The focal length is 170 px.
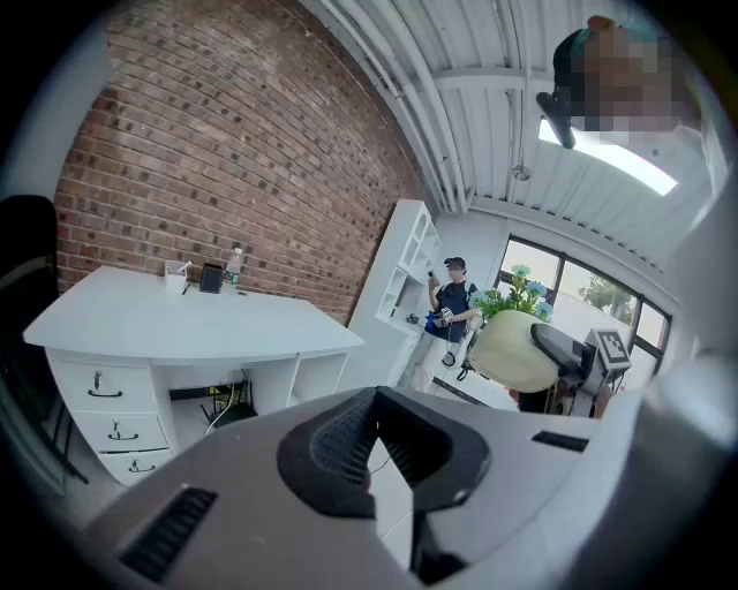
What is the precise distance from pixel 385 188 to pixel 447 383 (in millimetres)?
2489

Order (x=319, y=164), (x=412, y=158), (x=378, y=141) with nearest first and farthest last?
(x=319, y=164) → (x=378, y=141) → (x=412, y=158)

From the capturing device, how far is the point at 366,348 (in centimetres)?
148.8

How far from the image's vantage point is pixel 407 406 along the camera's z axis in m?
0.079

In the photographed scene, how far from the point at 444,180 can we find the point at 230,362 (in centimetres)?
253.2

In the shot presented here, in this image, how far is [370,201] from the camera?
1091 millimetres

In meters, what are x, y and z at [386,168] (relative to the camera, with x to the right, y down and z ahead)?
(0.108, -0.910, 1.067)

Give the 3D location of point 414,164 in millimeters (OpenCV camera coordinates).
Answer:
(378, -1173, 1292)

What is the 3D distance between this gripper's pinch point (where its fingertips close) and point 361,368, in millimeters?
1509

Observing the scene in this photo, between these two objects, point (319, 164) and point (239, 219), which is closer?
point (239, 219)

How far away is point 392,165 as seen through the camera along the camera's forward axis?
1.101 meters

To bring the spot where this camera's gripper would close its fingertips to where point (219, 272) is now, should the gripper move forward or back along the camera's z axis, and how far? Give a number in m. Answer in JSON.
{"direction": "forward", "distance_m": 0.419}

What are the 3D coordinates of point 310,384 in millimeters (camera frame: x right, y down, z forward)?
(-321, 463, 839)

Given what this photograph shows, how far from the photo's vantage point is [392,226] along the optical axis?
1.377m

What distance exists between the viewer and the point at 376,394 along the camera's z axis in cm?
9.8

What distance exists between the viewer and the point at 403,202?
4.428 ft

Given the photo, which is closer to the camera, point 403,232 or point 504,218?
point 403,232

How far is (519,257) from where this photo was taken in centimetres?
203.6

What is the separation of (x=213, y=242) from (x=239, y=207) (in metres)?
0.165

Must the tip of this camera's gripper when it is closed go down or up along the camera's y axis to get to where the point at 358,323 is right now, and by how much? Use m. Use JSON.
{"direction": "down", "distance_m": 0.171}

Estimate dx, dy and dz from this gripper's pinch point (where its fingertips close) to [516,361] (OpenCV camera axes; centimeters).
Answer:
(16.7, 2.5, 5.9)

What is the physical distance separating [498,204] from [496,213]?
6.01 inches

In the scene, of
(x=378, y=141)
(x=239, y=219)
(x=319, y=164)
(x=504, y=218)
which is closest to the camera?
(x=239, y=219)

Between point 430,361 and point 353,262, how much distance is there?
1.331 m

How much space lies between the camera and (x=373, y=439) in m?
0.094

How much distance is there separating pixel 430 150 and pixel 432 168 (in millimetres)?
198

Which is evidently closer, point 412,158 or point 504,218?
point 412,158
